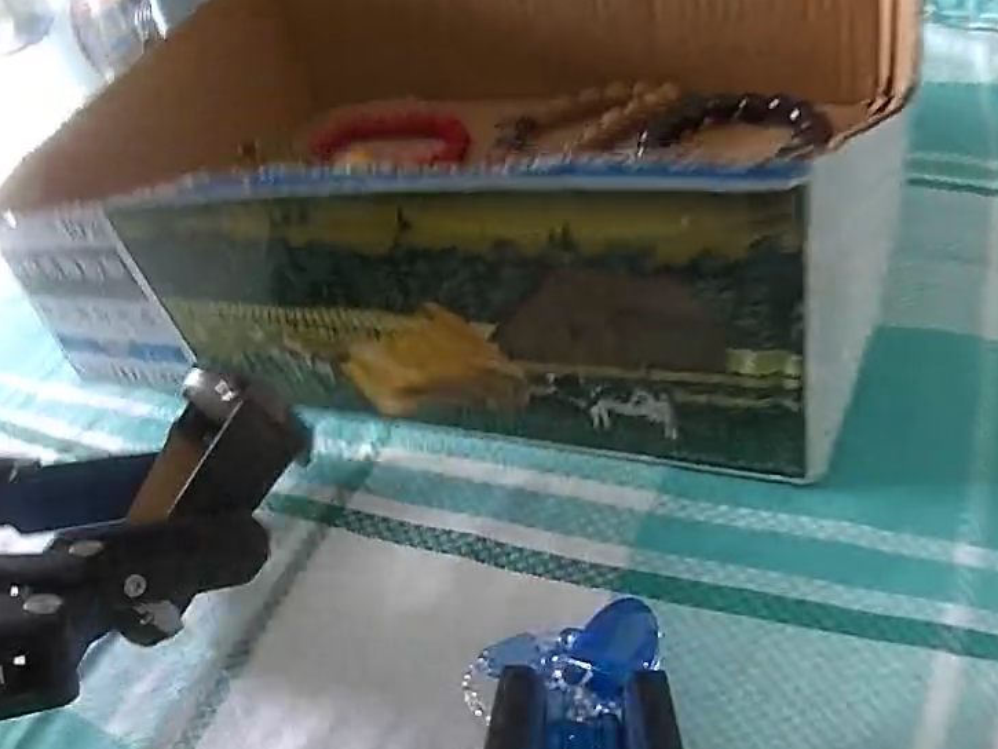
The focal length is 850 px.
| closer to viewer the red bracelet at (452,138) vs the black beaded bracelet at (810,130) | black beaded bracelet |
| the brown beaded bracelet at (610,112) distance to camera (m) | 0.33 |
